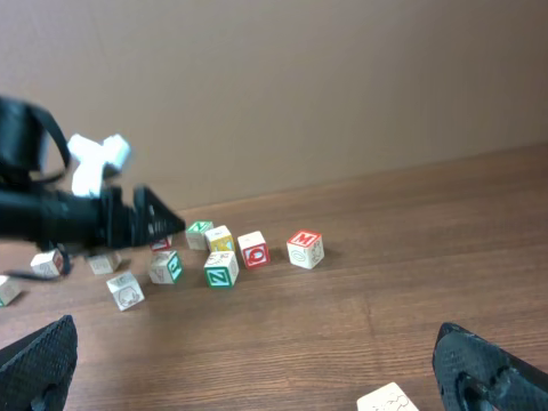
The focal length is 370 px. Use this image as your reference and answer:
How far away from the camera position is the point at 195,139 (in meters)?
0.60

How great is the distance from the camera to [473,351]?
0.264ft

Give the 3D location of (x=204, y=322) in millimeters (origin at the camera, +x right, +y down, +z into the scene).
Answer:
(-72, 122, 381)

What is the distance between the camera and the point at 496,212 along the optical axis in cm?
46.1

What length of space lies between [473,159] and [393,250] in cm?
28.5

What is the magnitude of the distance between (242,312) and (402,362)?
16.1 cm

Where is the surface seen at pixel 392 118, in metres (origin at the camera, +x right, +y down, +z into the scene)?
(0.186, -0.138, 0.594)

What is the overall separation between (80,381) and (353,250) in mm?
319

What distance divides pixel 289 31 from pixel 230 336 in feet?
1.38

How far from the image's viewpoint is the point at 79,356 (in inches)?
14.52

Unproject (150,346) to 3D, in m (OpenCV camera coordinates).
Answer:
(-0.124, 0.142, 0.365)

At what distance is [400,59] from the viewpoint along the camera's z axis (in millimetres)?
556

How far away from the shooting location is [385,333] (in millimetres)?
327

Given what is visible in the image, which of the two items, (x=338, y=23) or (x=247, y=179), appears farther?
(x=247, y=179)

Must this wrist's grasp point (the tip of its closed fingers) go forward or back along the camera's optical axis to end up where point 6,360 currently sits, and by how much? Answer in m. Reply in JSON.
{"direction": "back", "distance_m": 0.027}

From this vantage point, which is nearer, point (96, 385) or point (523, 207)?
point (96, 385)

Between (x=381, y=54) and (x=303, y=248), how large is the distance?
1.068ft

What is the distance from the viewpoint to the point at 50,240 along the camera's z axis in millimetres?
338

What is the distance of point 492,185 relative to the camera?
52.2 cm

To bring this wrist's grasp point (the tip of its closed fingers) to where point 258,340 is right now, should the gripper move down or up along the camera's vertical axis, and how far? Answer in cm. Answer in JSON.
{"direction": "down", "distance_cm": 9.3}

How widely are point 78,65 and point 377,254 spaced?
506 mm

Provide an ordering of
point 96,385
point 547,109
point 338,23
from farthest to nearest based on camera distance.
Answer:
point 547,109 → point 338,23 → point 96,385

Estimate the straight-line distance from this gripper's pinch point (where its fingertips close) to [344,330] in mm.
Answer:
266

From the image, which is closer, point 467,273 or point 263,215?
point 467,273

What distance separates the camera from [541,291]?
13.33 inches

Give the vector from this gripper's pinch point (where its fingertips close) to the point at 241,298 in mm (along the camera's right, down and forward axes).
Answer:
(-31, 68, 312)

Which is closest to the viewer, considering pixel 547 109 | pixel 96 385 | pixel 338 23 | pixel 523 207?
pixel 96 385
